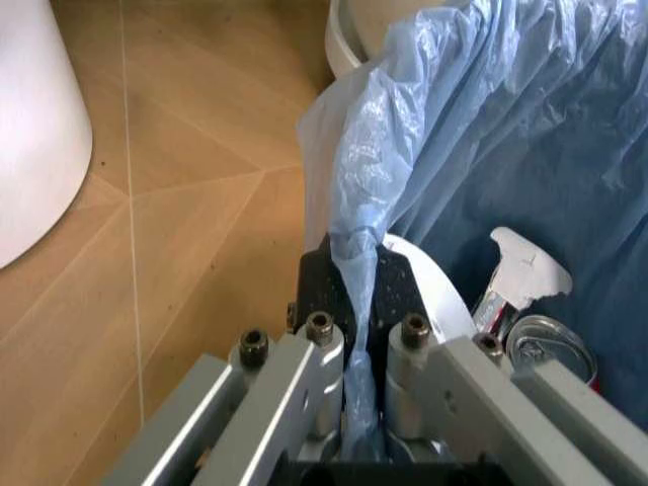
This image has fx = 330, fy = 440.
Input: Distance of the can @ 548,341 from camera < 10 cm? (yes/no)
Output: No
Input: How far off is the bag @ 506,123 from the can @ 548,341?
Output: Best guess: 12.2 cm.
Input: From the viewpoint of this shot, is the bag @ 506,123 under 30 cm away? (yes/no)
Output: Yes
